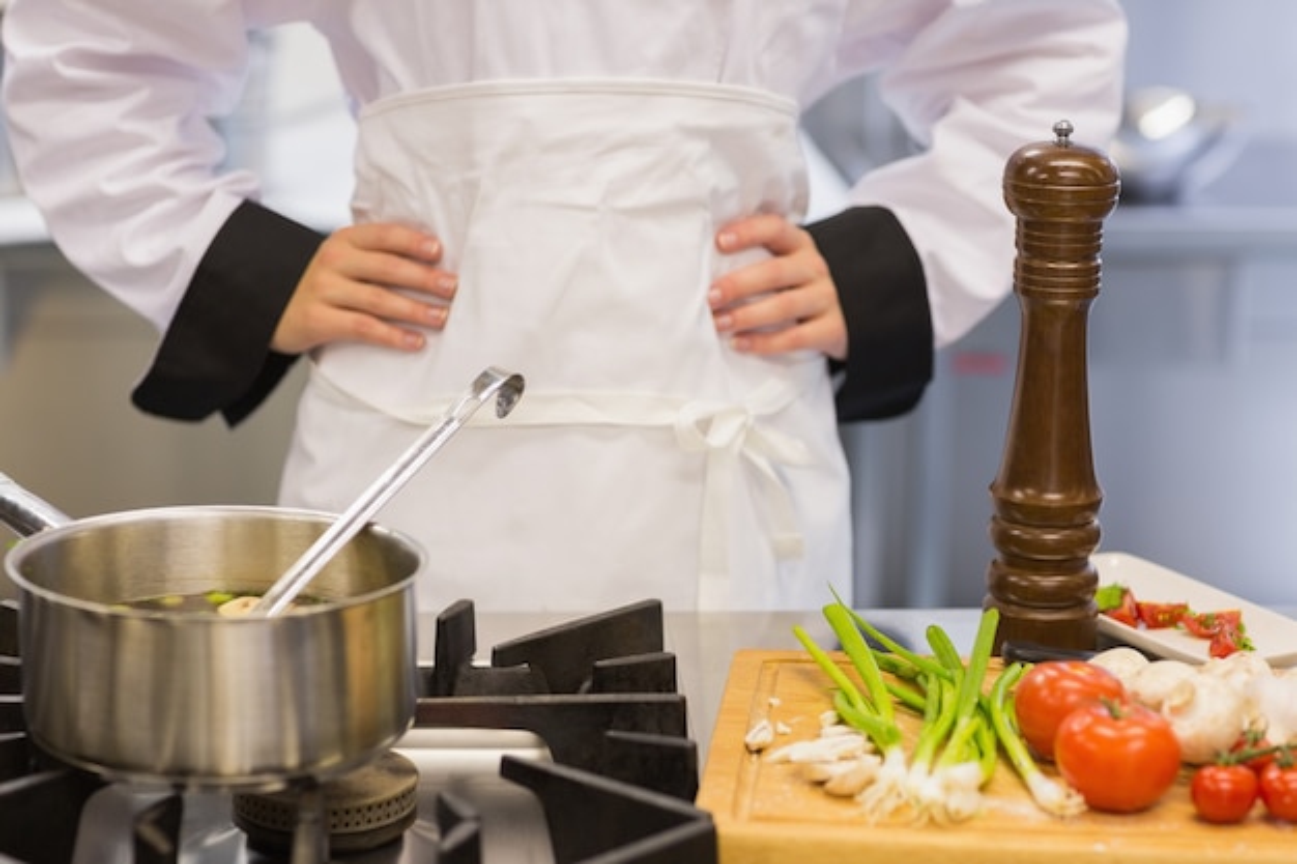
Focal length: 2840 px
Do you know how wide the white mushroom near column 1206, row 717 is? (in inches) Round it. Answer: 2 in
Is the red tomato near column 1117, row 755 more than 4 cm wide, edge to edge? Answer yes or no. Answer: yes
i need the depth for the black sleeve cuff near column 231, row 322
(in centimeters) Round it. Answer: 218 cm
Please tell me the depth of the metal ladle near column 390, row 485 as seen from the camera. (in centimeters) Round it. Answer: 150 cm
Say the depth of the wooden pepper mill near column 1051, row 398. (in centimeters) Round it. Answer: 170 cm
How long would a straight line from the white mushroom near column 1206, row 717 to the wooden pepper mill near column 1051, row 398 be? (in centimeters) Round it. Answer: 27 cm
